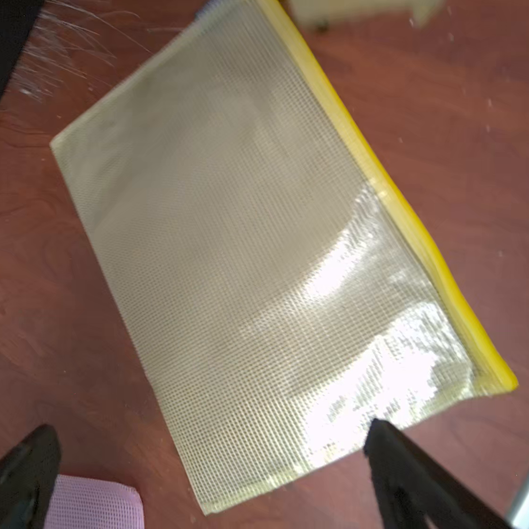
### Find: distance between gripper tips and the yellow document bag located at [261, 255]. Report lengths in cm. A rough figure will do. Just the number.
17

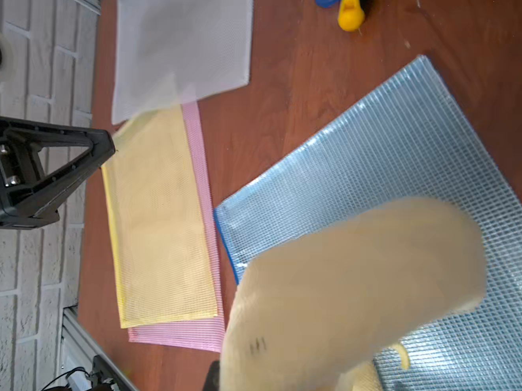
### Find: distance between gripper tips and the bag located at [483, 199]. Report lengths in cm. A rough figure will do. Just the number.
20

